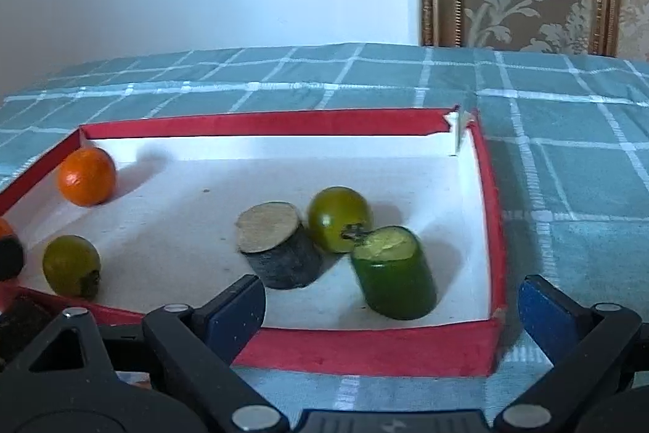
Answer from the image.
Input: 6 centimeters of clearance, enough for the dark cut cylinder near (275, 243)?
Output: yes
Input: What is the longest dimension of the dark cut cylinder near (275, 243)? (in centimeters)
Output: 4.4 centimeters
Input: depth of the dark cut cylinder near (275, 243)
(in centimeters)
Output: 19.6 centimeters
